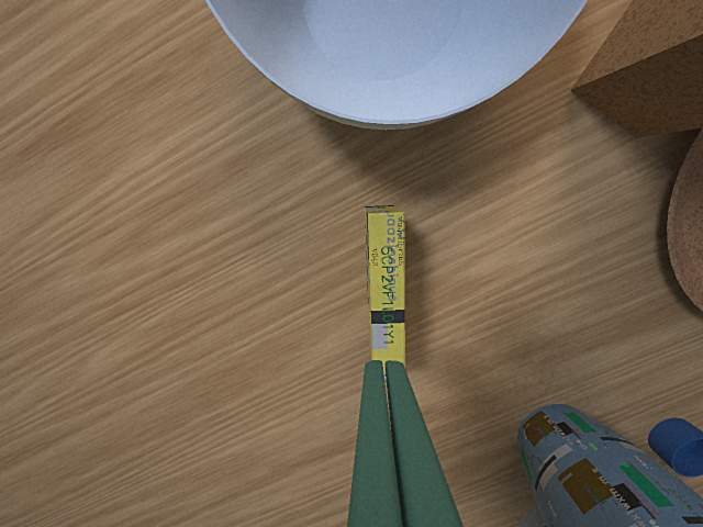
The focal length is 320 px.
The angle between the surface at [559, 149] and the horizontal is 0°.
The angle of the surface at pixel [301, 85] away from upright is 31°.
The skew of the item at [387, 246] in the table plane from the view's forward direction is 5°.
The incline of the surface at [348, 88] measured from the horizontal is 40°.
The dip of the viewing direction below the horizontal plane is 76°.
